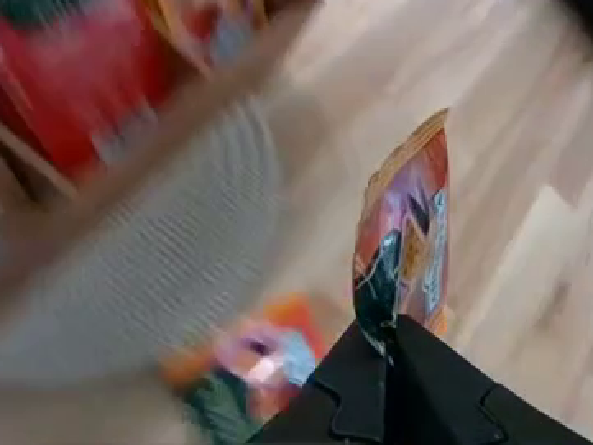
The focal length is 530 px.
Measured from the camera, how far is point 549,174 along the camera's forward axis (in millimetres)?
381

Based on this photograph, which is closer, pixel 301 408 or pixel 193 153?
pixel 301 408

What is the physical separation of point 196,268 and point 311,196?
3.10 inches

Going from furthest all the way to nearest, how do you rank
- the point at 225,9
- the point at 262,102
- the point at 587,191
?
the point at 587,191
the point at 262,102
the point at 225,9

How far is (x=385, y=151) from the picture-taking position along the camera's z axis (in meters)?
0.324

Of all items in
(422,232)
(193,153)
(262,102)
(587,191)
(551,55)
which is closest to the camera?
(422,232)

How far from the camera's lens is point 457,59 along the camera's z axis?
0.380 m

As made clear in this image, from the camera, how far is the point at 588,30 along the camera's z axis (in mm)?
470

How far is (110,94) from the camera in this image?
0.214 m

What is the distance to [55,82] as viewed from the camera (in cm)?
19.5

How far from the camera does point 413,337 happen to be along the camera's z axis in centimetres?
9.1

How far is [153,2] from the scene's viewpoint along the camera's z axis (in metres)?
0.218

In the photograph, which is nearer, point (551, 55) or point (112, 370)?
point (112, 370)

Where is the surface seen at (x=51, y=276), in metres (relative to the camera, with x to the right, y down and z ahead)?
(-0.098, 0.022, 0.223)

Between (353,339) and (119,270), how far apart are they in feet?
0.549

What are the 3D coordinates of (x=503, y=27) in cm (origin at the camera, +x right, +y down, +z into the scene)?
(16.5, -15.6, 41.7)

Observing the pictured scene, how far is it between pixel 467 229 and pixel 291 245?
12.3cm

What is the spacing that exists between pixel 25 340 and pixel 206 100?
0.122 meters

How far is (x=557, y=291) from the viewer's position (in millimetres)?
345

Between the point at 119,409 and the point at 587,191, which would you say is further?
the point at 587,191

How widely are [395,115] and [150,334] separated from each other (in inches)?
7.92

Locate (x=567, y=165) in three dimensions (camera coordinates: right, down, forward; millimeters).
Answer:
(209, -45, 394)

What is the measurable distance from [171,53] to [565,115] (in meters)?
0.326
